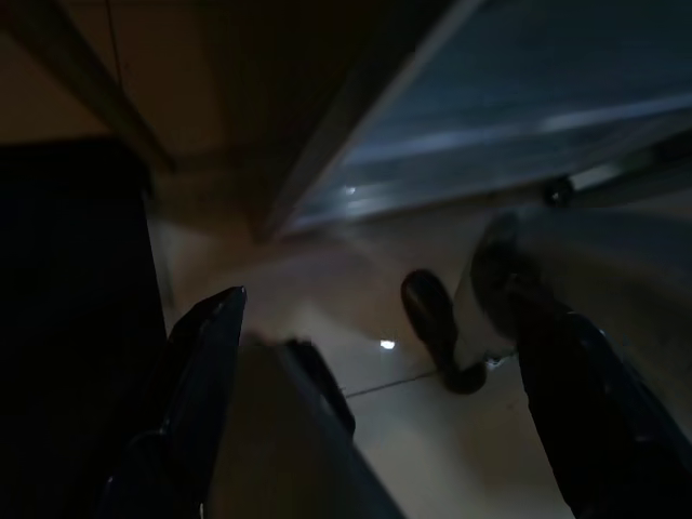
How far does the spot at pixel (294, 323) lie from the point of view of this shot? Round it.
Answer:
About 0.60 m from the camera.
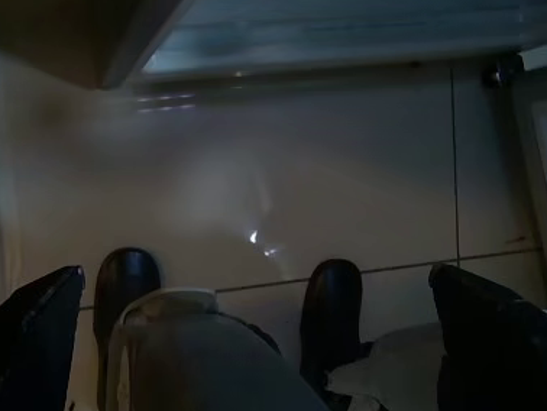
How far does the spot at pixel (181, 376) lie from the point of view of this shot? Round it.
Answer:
About 0.21 m from the camera.
